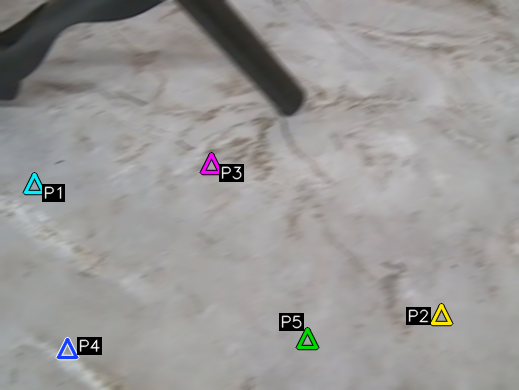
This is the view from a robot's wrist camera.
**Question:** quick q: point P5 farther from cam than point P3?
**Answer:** no

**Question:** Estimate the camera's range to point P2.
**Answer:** 19.8 centimetres from the camera.

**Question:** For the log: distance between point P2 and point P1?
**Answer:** approx 17.1 centimetres

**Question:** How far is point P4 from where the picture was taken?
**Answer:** It's 18.3 centimetres away.

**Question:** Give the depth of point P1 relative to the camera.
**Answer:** Close to 23.4 centimetres.

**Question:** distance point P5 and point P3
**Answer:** Roughly 9.4 centimetres in a straight line.

